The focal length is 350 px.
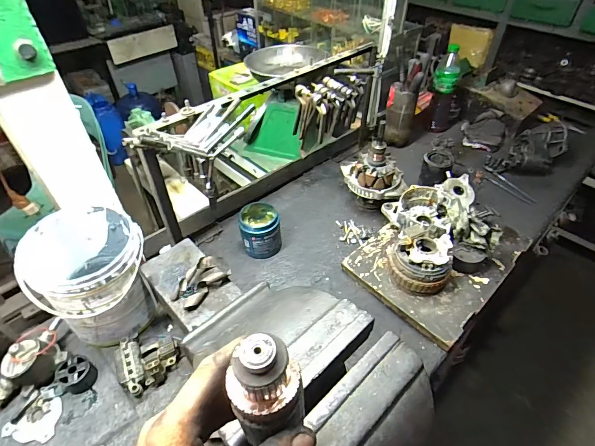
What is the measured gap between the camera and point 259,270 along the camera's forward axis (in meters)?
0.806

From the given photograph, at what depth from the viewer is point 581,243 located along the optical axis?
1978 millimetres

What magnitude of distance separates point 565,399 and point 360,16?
1751 mm

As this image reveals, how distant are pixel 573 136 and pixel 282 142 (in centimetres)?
103.3

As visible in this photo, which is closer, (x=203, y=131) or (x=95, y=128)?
(x=203, y=131)

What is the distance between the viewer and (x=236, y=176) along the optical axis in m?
1.340

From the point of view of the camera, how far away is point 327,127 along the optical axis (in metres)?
0.864

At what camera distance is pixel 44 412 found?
59.7 cm

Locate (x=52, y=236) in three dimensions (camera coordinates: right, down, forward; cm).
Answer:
(-43.6, 2.4, 64.1)

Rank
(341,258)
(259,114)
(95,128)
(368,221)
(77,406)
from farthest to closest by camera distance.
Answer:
(95,128)
(259,114)
(368,221)
(341,258)
(77,406)

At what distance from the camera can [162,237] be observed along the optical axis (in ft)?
2.685

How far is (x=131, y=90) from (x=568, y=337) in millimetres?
2933

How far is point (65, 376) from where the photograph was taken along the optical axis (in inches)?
23.88

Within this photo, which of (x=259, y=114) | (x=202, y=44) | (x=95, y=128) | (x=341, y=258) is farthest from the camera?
(x=202, y=44)

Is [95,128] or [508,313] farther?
[508,313]

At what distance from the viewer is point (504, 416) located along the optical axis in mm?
1311

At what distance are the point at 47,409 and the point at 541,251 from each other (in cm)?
108.8

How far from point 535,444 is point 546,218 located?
893 mm

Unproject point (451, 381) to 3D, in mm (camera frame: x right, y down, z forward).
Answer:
(616, 634, 1393)

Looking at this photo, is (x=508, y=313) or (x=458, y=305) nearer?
(x=458, y=305)

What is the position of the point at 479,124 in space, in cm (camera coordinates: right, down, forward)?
(63.1, -34.0, 120.4)

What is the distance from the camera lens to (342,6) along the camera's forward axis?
1237mm

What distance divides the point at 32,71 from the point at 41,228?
0.259 m
